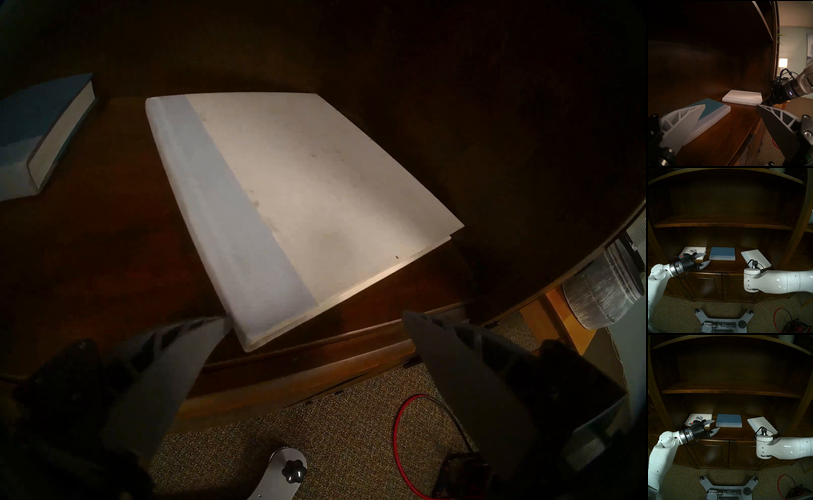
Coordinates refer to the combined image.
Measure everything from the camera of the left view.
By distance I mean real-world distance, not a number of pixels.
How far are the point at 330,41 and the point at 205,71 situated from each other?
0.145m

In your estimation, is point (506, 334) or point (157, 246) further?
point (506, 334)

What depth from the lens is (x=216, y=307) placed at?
125 mm

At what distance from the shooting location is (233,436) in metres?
0.647

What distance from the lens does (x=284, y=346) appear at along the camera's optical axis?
0.399 feet

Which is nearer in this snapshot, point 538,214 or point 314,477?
point 538,214

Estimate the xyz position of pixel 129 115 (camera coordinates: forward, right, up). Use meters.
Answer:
(0.205, -0.185, 0.130)

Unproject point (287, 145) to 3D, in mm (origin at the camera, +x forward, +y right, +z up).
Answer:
(197, -26, 84)

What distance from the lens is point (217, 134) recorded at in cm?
18.2

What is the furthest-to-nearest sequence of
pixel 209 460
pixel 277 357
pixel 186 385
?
pixel 209 460 → pixel 277 357 → pixel 186 385

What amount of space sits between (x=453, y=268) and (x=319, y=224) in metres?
0.120

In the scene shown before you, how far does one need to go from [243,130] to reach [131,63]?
161 millimetres

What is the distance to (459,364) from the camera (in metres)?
0.071

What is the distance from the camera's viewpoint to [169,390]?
0.068 metres

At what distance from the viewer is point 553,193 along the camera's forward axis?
0.128 meters

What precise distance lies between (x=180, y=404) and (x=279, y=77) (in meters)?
0.319

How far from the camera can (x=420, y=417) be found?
819 millimetres
